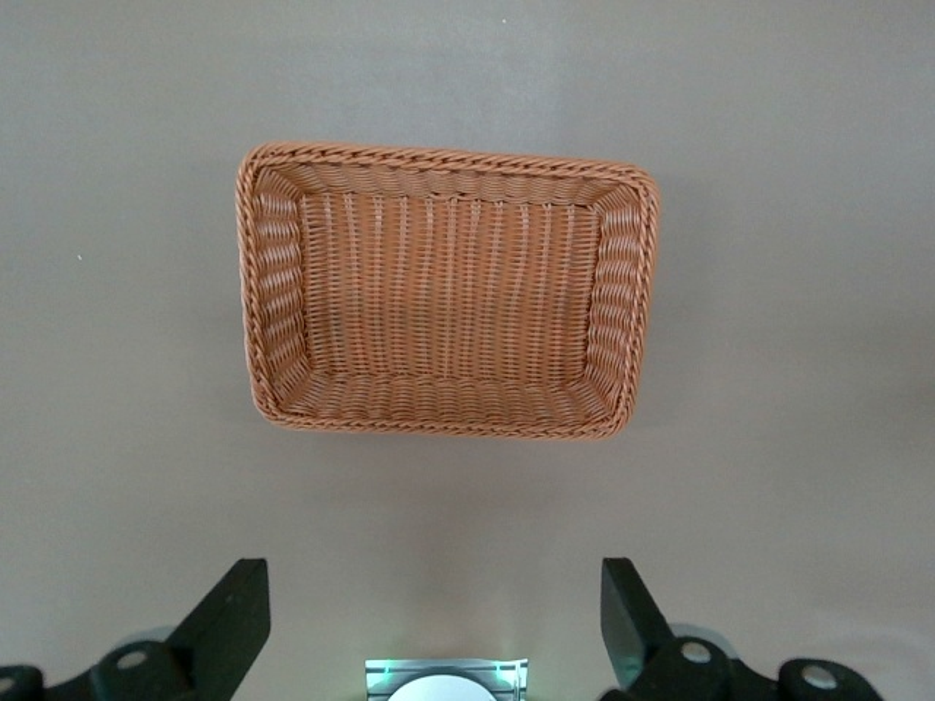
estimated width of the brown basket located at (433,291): 23.7 centimeters
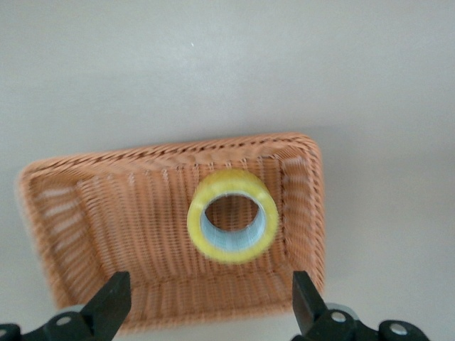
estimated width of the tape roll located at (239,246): 10.6 centimeters
